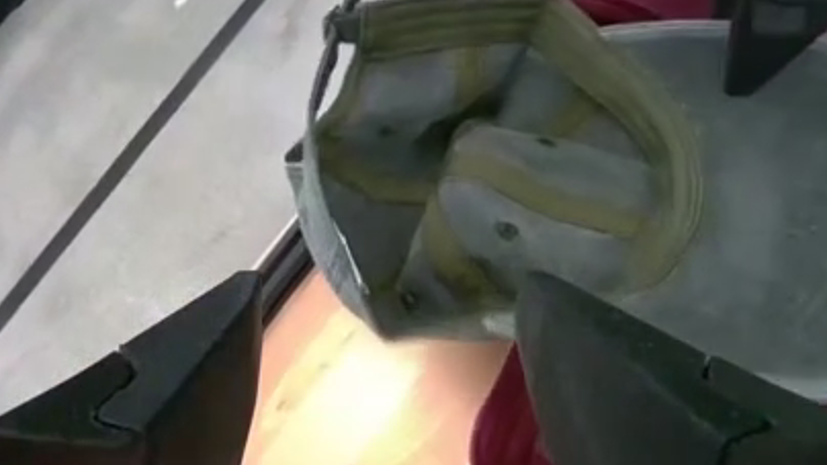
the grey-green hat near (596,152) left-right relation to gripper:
Right.
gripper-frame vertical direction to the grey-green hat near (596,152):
Down.
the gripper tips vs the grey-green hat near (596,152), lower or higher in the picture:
Lower.
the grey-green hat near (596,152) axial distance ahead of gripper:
0.220m.
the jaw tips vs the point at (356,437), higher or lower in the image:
Higher.
